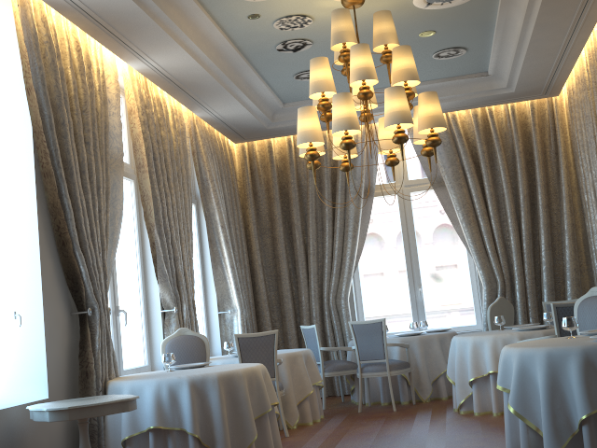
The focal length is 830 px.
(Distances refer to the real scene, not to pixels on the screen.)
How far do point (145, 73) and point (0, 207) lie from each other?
112 inches

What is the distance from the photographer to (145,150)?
9.27 m

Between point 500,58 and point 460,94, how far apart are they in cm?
115

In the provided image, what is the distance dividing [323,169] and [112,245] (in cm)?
552

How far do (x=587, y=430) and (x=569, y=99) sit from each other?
715cm

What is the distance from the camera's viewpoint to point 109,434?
272 inches

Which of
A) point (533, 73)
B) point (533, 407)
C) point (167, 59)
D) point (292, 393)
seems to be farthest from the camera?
point (533, 73)

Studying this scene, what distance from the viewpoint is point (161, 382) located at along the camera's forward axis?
6.76 meters

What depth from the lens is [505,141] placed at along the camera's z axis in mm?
12649

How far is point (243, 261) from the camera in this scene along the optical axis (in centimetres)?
1244

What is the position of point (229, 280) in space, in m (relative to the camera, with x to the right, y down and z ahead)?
(-0.96, 0.79, 11.61)

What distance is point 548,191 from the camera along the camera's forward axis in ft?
40.9

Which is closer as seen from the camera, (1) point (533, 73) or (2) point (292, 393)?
(2) point (292, 393)

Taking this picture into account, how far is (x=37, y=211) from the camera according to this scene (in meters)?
6.79

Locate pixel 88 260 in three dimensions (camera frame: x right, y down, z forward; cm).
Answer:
(-184, 32, 714)

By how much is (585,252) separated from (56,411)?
891 centimetres

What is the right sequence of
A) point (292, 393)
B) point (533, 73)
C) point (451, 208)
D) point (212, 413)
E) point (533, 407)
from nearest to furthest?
1. point (533, 407)
2. point (212, 413)
3. point (292, 393)
4. point (533, 73)
5. point (451, 208)

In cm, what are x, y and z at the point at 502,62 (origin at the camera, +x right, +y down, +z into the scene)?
(267, -212, 1096)

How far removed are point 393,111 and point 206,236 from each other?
532 centimetres

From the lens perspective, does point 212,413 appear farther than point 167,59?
No

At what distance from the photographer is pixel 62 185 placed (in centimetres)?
693

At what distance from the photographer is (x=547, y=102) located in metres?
12.5

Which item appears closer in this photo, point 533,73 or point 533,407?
point 533,407
